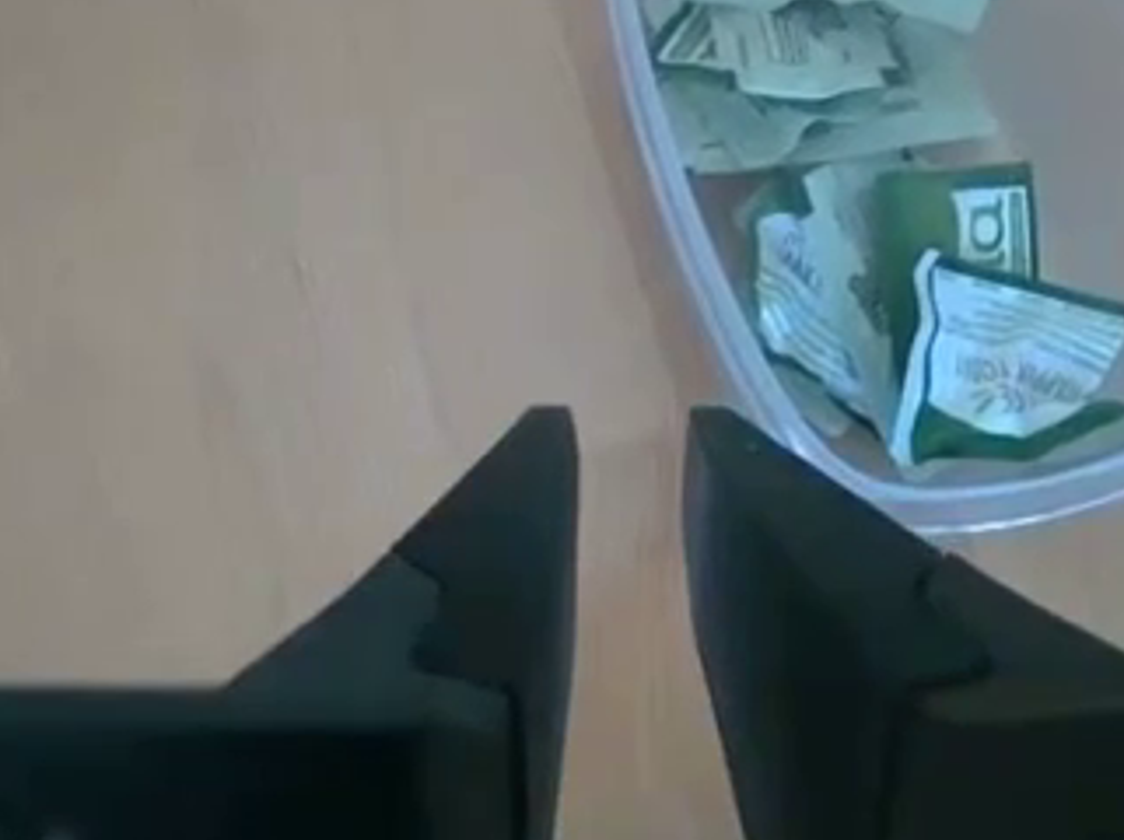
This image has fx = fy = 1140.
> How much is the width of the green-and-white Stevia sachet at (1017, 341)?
~3.8 cm.
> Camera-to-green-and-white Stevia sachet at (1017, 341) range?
~21.1 cm.
